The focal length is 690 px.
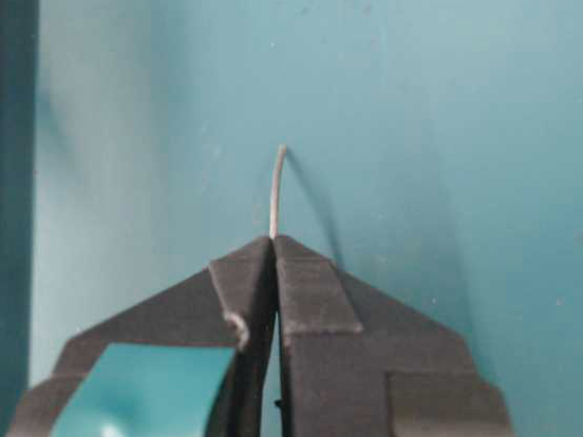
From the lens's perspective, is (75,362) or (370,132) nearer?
(75,362)

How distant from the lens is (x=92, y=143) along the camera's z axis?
8.13 inches

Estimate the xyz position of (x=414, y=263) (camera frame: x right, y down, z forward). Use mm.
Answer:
(34, 12, 188)

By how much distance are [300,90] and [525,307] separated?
0.089 metres

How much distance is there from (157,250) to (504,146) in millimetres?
103

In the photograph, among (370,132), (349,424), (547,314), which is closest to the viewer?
(349,424)

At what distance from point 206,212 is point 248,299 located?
89mm

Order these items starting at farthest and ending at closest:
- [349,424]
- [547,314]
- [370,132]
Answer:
[370,132] → [547,314] → [349,424]

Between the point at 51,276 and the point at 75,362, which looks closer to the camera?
the point at 75,362

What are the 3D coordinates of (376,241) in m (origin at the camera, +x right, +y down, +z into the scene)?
(0.024, 0.006, 0.190)

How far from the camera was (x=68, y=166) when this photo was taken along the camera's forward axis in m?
0.205

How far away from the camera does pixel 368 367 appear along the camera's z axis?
8.3 cm

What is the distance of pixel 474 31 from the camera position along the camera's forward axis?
20.9 centimetres

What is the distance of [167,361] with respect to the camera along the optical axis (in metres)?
0.084

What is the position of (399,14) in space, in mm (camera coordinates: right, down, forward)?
(33, -63, 212)

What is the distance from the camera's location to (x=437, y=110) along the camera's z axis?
0.661 ft

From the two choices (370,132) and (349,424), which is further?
(370,132)

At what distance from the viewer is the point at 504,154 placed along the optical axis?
0.642 feet

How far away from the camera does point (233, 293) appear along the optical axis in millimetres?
111

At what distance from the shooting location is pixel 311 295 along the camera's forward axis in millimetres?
110

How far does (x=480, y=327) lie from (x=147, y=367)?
0.394ft

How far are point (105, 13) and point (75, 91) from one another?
29 mm
